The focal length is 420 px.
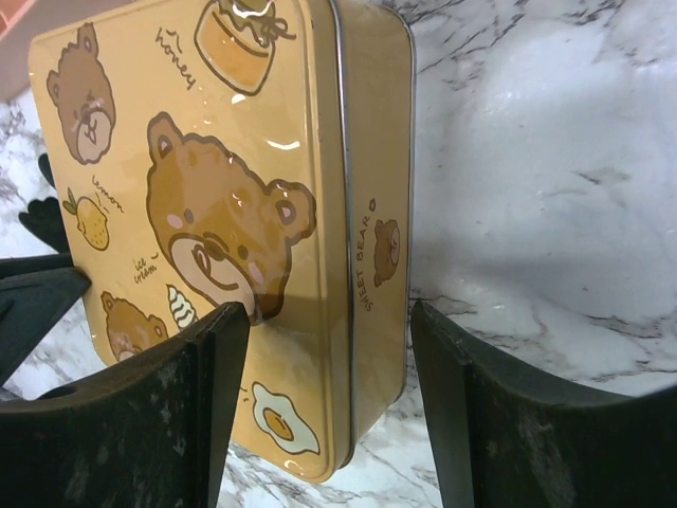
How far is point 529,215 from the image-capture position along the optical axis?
0.148 metres

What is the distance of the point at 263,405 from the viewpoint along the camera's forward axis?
16.3cm

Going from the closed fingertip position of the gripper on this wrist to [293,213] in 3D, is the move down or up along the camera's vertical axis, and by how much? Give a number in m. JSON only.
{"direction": "up", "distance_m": 0.033}

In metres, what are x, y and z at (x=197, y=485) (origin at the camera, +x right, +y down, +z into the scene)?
(-0.035, 0.055, 0.098)

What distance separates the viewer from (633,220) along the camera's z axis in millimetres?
131

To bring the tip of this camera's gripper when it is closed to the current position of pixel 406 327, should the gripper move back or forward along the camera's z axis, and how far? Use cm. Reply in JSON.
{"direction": "forward", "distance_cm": 3.7}

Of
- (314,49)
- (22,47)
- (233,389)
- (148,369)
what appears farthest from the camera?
(22,47)

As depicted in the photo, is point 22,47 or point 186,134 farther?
point 22,47

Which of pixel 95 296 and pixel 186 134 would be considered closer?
pixel 186 134

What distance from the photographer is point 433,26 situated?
14.9 cm

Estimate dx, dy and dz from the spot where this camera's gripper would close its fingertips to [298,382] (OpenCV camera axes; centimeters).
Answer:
(-0.9, 2.5, -0.3)

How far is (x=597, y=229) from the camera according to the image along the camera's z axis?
137mm

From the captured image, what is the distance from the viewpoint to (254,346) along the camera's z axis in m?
0.157

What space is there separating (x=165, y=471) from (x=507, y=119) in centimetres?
14.3

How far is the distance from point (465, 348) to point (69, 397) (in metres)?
0.078

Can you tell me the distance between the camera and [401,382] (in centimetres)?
19.1

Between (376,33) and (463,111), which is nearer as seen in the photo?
(376,33)

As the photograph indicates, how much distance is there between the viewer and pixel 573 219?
0.140 m

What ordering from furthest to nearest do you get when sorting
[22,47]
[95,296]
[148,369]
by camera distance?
[22,47]
[95,296]
[148,369]

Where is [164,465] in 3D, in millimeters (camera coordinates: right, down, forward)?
(-35, 41, 81)

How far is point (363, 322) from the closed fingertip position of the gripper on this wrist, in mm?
14

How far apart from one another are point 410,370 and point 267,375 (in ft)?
0.242

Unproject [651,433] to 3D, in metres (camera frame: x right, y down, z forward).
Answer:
(0.026, 0.015, 0.035)

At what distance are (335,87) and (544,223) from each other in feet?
0.285

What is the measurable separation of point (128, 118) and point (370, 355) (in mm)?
133

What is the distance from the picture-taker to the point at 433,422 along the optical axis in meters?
0.108

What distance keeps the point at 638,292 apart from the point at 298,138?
0.121m
